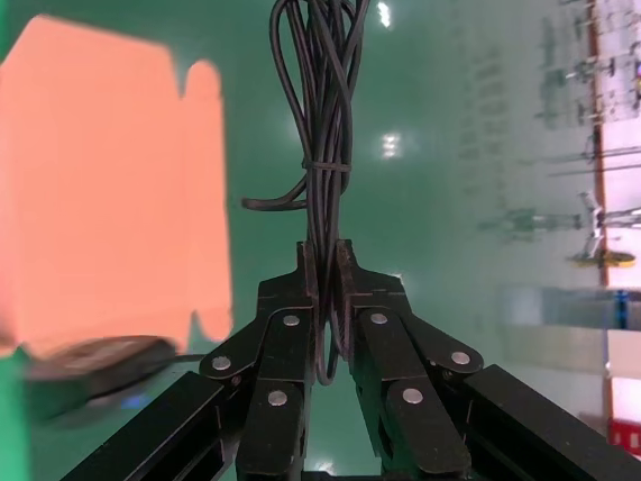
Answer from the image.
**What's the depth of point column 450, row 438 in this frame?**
Approximately 3.1 in.

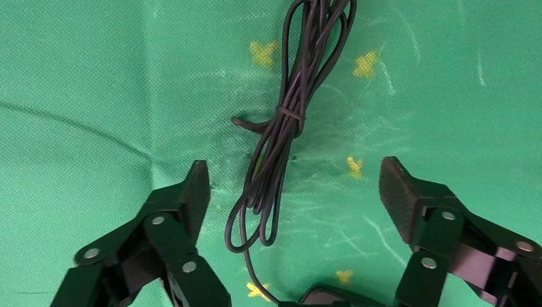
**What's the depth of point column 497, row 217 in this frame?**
Approximately 9.4 in.

